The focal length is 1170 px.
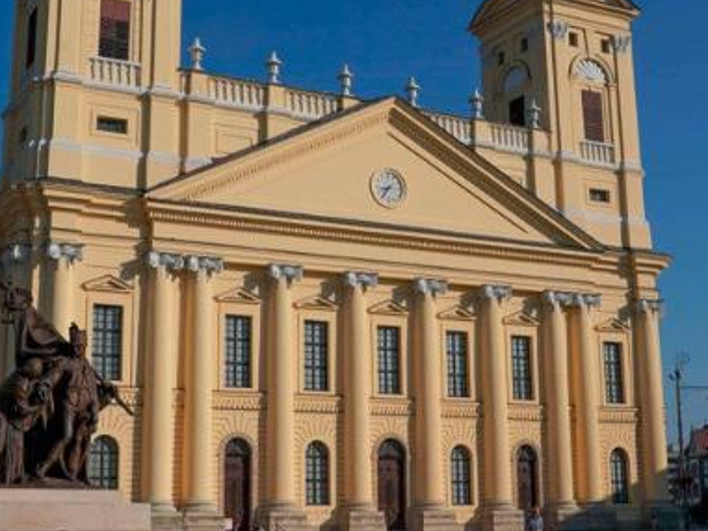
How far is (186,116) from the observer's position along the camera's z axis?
124 ft

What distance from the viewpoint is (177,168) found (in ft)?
122

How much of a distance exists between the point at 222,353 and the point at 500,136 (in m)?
14.9

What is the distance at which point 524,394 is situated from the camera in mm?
43182

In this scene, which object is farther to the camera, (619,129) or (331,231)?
(619,129)

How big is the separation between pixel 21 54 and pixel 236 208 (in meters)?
9.62

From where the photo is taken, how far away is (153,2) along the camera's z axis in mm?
38147

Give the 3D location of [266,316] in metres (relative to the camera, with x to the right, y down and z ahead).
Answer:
(-2.83, 1.65, 37.86)

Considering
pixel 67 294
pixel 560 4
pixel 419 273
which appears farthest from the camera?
pixel 560 4

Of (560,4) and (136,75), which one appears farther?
(560,4)

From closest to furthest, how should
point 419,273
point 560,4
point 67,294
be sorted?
point 67,294 < point 419,273 < point 560,4

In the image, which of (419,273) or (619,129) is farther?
(619,129)

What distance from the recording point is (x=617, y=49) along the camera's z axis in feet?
162

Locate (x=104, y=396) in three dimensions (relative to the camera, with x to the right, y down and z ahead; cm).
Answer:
(-301, 159, 1398)

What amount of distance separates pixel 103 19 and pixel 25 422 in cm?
2678

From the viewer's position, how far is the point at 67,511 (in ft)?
41.8

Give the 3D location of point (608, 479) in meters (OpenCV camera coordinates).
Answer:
(9.16, 7.79, 44.23)

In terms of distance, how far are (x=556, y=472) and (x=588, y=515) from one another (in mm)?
1910

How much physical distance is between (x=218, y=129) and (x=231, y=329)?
6703 mm

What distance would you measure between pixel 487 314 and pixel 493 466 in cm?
524

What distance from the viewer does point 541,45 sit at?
47477 millimetres

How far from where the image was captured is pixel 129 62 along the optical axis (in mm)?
37414

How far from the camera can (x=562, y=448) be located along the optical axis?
42.6m
